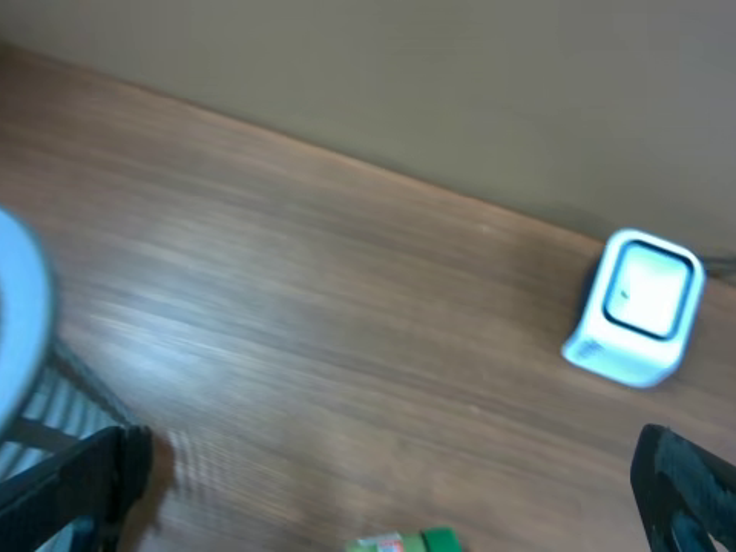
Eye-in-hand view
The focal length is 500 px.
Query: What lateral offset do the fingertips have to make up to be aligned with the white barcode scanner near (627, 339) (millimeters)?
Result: 217 mm right
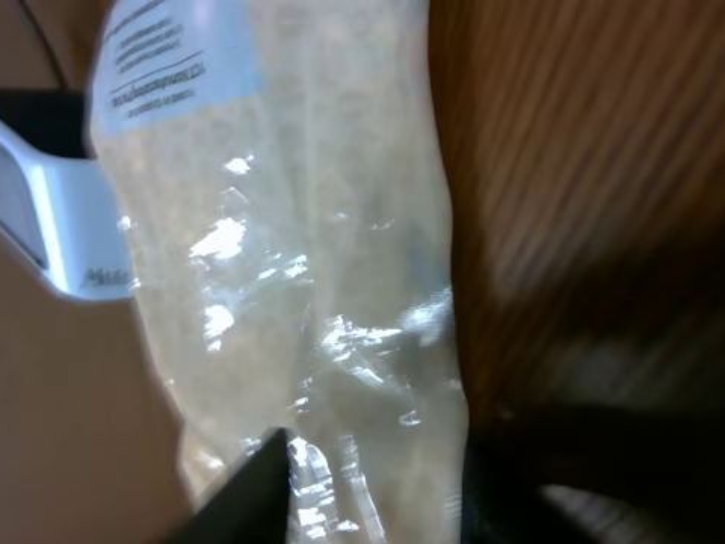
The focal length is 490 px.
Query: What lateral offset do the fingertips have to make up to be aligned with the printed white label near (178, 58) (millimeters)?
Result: 51 mm left
